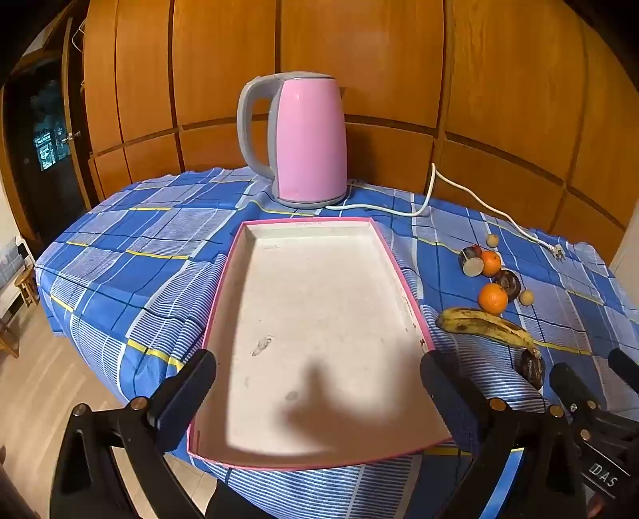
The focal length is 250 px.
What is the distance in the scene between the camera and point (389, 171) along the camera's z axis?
511mm

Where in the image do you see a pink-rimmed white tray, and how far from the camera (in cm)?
[399, 280], 24.4 cm

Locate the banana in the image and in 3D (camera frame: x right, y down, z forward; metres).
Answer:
(485, 325), at (0.173, 0.048, 0.207)

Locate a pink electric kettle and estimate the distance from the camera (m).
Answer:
[307, 140], 0.342 m

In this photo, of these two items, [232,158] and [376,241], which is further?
[232,158]

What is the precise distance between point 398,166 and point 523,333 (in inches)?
17.55

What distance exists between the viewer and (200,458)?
114 mm

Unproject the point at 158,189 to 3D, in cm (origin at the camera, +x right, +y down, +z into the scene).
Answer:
(-46.2, -26.0, 57.1)

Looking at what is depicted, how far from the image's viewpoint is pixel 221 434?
0.482ft

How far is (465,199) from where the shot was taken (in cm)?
47.8

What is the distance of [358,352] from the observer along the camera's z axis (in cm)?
20.9

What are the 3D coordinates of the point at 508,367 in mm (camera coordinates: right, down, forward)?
(179, 83, 167)

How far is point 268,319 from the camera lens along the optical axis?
0.235 m

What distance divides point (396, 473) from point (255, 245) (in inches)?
12.25

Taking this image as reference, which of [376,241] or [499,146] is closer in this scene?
[376,241]

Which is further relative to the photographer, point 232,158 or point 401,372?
point 232,158

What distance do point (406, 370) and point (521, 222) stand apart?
0.558 meters

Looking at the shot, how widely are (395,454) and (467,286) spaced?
9.59 inches

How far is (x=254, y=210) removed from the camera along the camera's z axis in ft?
1.296

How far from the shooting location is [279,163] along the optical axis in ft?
1.233
